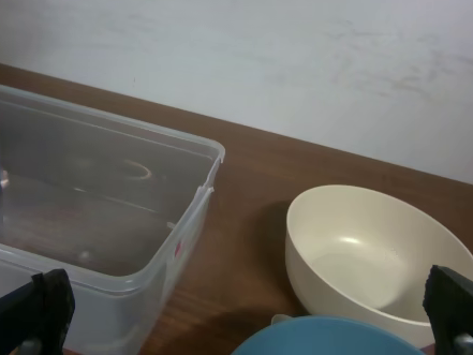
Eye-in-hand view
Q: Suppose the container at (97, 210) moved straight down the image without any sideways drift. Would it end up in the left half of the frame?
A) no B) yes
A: B
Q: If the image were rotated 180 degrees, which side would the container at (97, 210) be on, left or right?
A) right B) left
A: A
